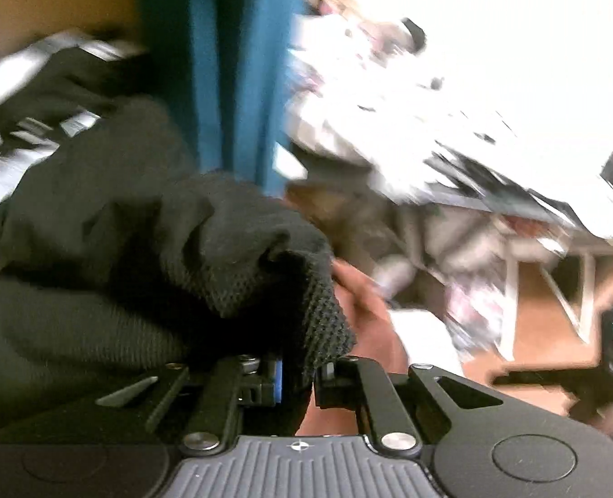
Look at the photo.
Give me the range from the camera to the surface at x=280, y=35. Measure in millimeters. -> Maybe 336 mm.
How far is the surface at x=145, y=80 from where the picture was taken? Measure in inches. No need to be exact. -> About 13 in.
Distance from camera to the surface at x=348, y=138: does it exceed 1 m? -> No
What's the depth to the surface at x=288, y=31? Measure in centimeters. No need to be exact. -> That's 35 cm.
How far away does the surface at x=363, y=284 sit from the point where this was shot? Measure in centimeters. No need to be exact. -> Maybe 48 cm.
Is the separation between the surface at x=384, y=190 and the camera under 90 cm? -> Yes
